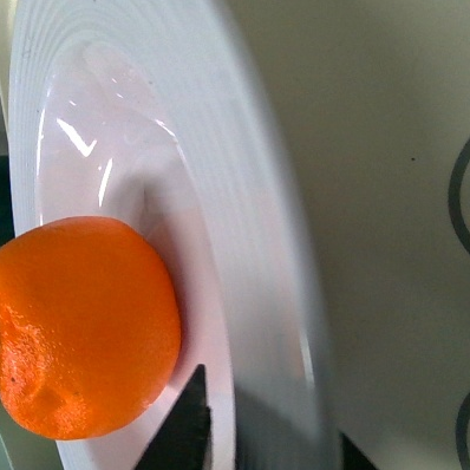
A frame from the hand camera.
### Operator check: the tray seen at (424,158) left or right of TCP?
right

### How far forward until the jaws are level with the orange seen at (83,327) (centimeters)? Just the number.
3.0

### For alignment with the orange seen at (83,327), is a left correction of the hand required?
Yes

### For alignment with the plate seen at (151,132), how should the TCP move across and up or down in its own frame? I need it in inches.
left by 0.8, then up by 1.3

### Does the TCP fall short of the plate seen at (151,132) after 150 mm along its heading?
No

